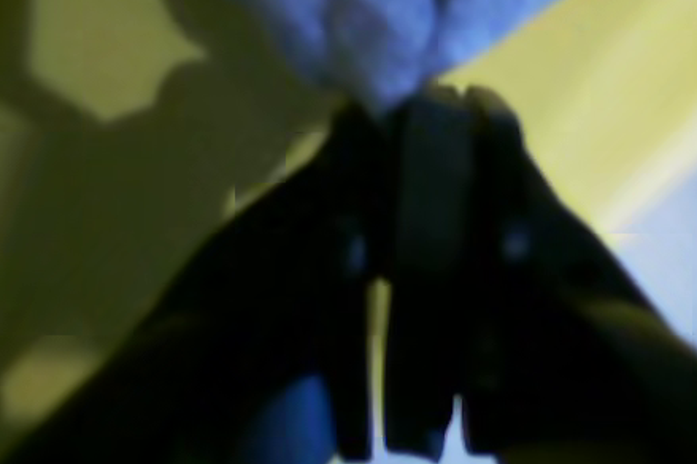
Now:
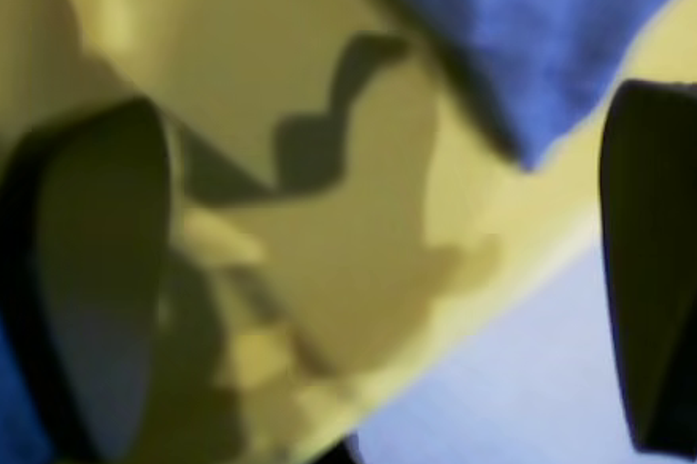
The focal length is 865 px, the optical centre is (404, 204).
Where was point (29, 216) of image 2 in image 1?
on the gripper
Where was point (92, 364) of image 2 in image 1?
on the gripper
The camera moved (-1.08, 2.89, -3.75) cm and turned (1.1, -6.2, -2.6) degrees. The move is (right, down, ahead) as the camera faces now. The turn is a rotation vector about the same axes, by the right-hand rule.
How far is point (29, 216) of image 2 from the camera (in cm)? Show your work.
In image 1: it moves with the camera, so can't triangulate
Depth ≈ 8.0 cm
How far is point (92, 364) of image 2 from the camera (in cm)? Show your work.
In image 1: it moves with the camera, so can't triangulate
Depth ≈ 8.9 cm
